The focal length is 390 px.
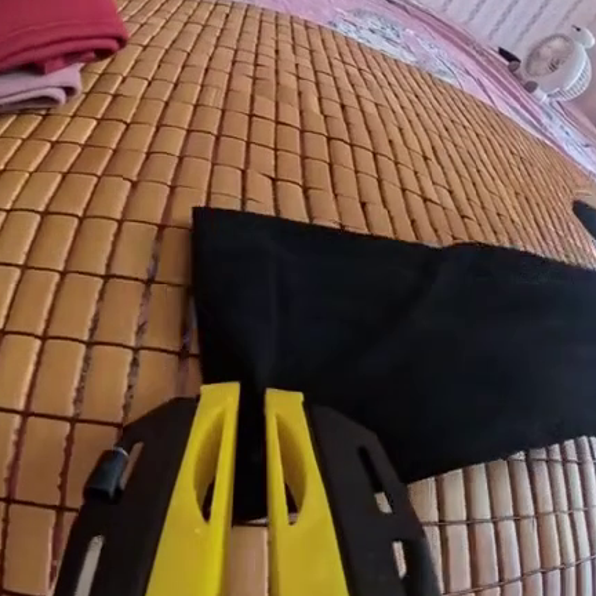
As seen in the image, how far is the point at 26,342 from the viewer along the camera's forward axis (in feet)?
0.643

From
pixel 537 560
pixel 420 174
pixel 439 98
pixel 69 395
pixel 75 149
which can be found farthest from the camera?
pixel 439 98

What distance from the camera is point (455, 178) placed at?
0.521m

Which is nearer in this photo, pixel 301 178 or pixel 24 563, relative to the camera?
pixel 24 563

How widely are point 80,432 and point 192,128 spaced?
1.001ft

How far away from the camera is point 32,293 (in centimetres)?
21.4

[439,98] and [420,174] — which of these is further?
[439,98]

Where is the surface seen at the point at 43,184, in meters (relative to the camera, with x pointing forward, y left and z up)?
(0.266, 0.197, 0.100)

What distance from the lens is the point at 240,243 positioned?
28.2 cm

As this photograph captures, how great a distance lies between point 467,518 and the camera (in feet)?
0.771

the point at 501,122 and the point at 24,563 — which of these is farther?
the point at 501,122

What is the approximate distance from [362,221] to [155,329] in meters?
0.224

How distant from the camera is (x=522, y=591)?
218mm

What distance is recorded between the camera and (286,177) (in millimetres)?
368

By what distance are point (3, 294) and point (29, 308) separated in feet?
0.076

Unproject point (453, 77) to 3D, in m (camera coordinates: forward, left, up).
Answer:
(0.888, -0.394, 0.571)

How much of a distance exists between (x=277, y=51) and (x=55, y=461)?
2.047 feet

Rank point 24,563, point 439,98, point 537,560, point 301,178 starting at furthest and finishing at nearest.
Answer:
1. point 439,98
2. point 301,178
3. point 537,560
4. point 24,563

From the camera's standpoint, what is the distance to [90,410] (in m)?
0.189

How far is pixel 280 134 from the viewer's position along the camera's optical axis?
0.410m

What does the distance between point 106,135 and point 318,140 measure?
0.223 m

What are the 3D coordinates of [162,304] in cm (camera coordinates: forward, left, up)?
(24.2, 8.7, -0.2)

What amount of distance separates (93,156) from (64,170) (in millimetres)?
30
